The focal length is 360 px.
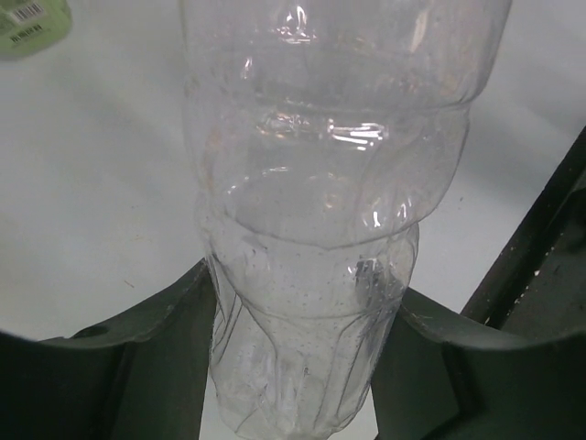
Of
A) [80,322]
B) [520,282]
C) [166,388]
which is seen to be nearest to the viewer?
[166,388]

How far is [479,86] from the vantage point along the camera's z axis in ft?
1.13

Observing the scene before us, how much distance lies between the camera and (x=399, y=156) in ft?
1.07

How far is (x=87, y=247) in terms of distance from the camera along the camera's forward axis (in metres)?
0.30

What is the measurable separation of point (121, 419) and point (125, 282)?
258 mm

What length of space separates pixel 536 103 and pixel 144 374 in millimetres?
407

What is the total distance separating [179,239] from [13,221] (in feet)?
0.47

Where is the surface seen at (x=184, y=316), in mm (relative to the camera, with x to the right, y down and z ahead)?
(-31, 26, 99)

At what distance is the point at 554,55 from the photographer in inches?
13.95

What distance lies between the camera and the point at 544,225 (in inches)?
13.01

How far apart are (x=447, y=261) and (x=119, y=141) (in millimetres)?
313

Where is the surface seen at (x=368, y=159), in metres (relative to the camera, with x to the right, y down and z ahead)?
(0.065, -0.057, 0.320)

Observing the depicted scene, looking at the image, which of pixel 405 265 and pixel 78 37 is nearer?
pixel 405 265

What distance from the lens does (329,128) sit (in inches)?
12.88

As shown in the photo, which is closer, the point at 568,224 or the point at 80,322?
the point at 80,322

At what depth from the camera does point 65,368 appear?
0.05m

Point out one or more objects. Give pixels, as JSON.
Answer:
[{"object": "clear bottle", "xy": [330, 183]}]

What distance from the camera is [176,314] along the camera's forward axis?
9.3cm
